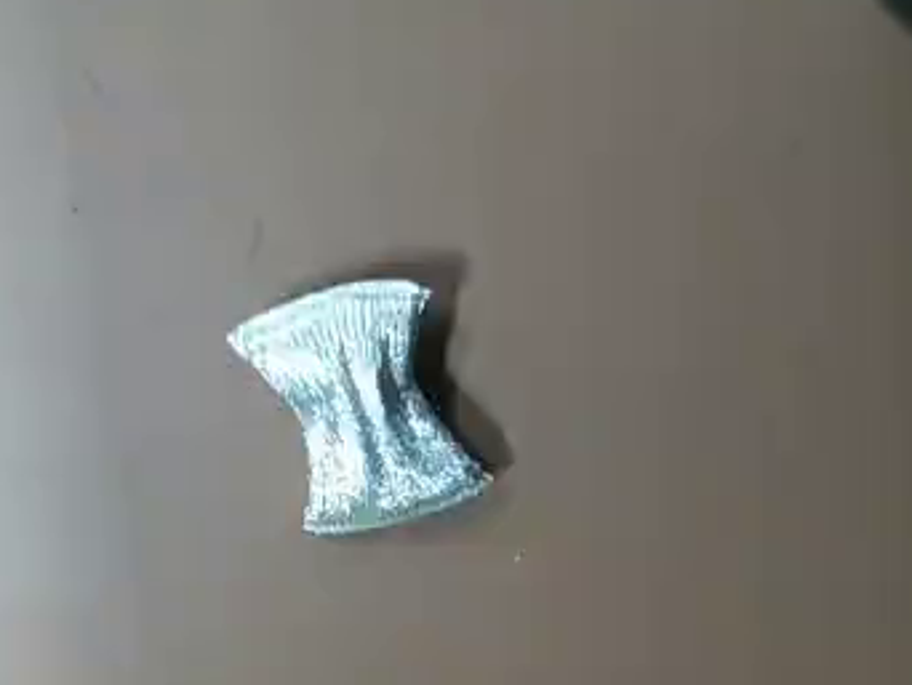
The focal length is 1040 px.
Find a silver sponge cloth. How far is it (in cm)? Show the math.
Pixel: (358, 406)
Edges: (319, 292), (399, 524)
Size in the image = sqrt((399 - 319)^2 + (524 - 292)^2) = 245 px
True size: about 11.9 cm
Depth = focal length * true size / size in the image = 1040 * 11.9 / 245 = 50.5 cm
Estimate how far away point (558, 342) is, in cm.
48.7
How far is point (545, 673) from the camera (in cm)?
53.5
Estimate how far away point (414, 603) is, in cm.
52.7
